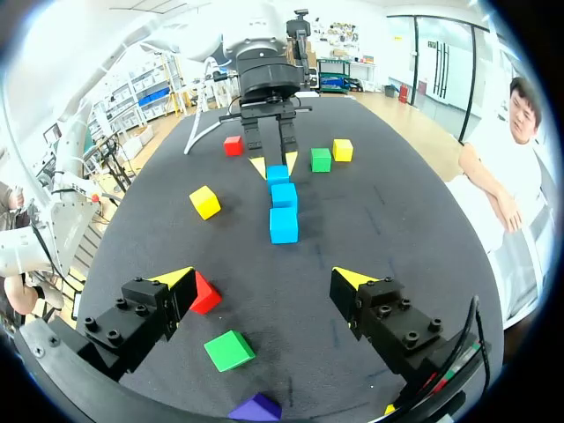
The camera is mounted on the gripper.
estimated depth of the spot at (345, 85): 3.290 m
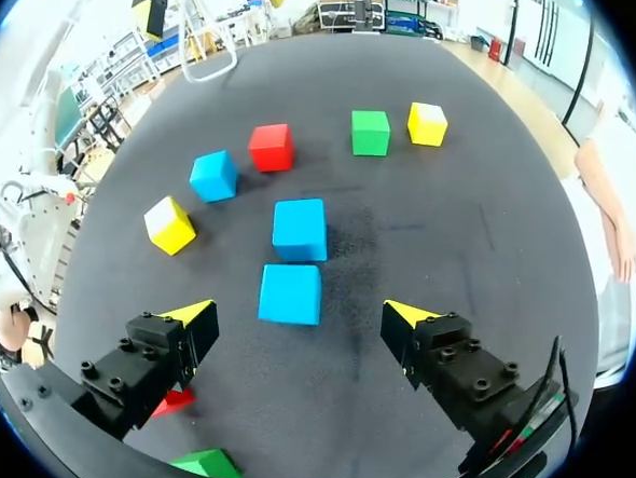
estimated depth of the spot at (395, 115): 0.213 m
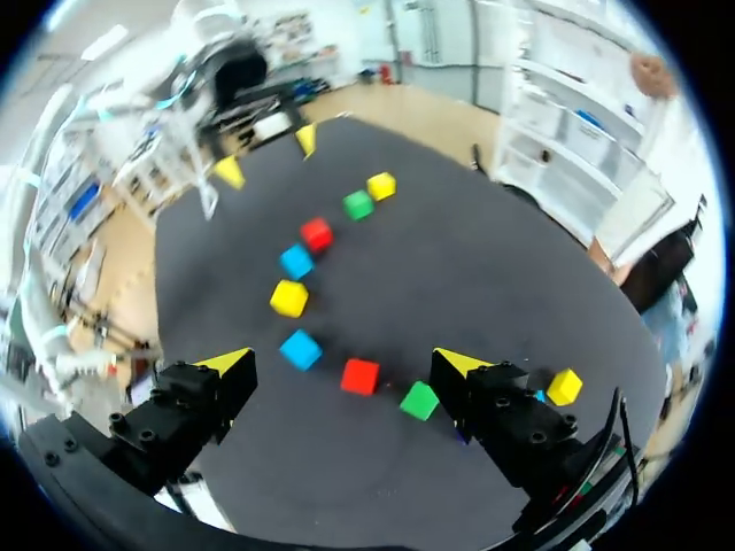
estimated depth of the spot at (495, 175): 1.401 m
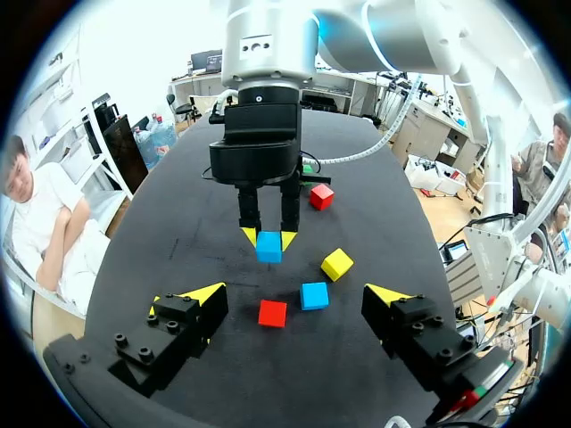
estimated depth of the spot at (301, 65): 0.119 m
